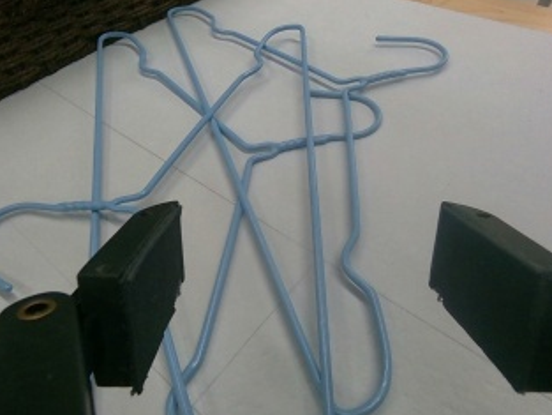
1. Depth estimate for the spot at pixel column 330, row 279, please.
19.4 cm
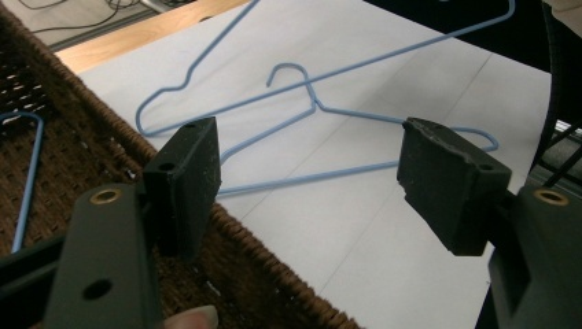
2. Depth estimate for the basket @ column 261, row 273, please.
13.6 cm
